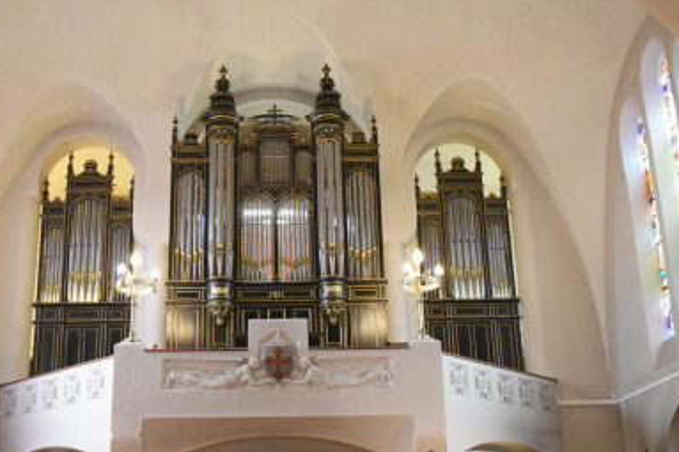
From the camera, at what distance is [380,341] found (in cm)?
1749

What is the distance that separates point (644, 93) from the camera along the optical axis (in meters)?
16.2

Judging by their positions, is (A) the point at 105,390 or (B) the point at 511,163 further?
(B) the point at 511,163

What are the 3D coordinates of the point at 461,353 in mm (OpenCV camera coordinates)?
(2394, 2514, 18940)

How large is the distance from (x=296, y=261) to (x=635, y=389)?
6493 millimetres

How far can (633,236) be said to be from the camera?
669 inches

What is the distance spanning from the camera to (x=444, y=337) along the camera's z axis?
1899 cm

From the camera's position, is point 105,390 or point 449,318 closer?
point 105,390

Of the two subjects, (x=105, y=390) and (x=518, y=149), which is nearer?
(x=105, y=390)

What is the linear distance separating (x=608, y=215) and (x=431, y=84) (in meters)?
4.13

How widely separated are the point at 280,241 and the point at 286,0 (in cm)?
449

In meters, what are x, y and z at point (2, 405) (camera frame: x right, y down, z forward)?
(-6.19, 3.29, 17.15)

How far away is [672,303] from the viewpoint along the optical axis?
15.6 meters

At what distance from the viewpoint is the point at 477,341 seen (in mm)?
19028

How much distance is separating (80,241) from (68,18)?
470 centimetres

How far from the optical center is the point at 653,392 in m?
16.5

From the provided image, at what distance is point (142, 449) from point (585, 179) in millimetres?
9452

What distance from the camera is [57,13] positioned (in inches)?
640

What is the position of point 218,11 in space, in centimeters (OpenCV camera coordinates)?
(-221, -392, 1740)

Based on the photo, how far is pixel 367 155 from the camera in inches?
742

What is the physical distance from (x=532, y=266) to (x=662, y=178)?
372 cm
